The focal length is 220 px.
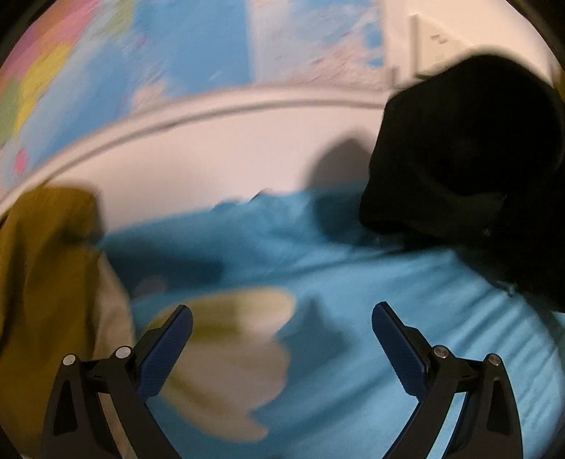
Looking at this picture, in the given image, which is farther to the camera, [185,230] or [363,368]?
[185,230]

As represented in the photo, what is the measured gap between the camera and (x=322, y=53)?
0.16 meters

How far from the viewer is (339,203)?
25.7 centimetres

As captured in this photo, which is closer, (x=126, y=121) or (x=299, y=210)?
(x=126, y=121)

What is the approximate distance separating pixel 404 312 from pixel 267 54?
0.25 meters

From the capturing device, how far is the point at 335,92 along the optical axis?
0.19 m

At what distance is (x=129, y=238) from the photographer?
8.24 inches

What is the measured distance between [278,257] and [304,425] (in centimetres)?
18.0

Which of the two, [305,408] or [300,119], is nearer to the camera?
[305,408]

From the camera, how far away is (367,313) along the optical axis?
7.04 inches

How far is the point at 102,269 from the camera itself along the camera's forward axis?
14.5 cm

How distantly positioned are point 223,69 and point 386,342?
22.4 cm

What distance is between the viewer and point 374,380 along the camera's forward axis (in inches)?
5.39

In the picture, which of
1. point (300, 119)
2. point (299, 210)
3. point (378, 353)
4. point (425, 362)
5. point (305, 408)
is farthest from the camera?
point (299, 210)

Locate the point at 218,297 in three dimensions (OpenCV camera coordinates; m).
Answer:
(-0.061, 0.064, 0.198)

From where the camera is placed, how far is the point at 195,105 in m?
0.16

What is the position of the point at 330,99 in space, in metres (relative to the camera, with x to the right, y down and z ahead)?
(0.047, -0.129, 0.190)

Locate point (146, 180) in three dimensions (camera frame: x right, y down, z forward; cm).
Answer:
(-13.4, -5.0, 18.7)

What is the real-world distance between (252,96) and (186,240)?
15.9 cm

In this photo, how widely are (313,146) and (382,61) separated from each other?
0.13m

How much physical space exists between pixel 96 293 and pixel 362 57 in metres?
0.32

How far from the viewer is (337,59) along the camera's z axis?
0.536ft

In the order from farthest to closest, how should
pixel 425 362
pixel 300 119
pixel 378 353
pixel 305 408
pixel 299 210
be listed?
1. pixel 299 210
2. pixel 300 119
3. pixel 378 353
4. pixel 305 408
5. pixel 425 362
